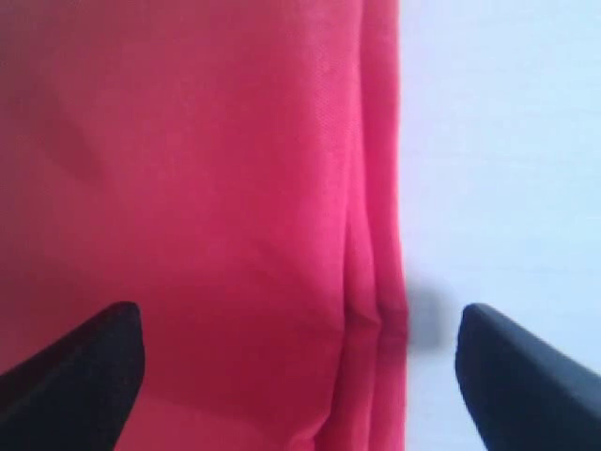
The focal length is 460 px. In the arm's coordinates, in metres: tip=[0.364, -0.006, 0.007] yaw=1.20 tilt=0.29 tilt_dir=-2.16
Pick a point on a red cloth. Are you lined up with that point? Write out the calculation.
Red cloth: at (199, 150)
Where the gripper would land: (315, 315)
Offset right in the picture ~ -0.034 m
Offset up in the picture ~ 0.045 m
Picture right, in the arm's axes = (cos(yaw), sin(yaw)) = (cos(1.20), sin(1.20)) = (0.362, 0.932)
Picture up, in the arm's axes = (-sin(yaw), cos(yaw)) = (-0.932, 0.362)
Move = offset right * picture right + offset up * picture up = -0.034 * (0.362, 0.932) + 0.045 * (-0.932, 0.362) = (-0.054, -0.015) m
Goal = tip + move = (0.364, -0.006) + (-0.054, -0.015) = (0.310, -0.021) m
Distance to move = sqrt((-0.054)**2 + (-0.015)**2) = 0.056 m
Lined up (within 0.02 m)? 0.056 >= 0.02, so no
